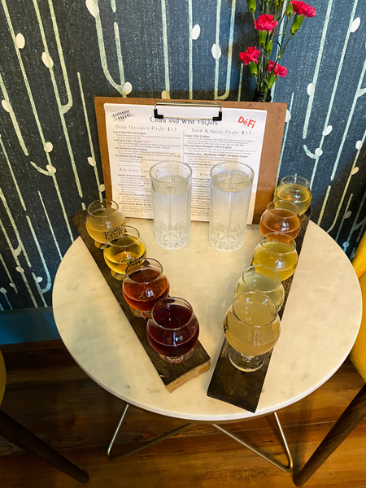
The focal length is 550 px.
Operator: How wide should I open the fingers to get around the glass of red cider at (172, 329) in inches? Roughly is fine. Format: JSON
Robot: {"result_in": 3}
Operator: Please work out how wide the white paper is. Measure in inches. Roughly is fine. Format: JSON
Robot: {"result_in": 10}
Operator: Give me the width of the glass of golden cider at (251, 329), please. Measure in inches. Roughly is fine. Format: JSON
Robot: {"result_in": 3}
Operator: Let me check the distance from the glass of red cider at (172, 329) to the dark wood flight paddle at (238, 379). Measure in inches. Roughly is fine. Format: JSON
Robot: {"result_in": 4}
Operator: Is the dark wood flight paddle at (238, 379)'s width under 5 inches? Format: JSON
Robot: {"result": true}
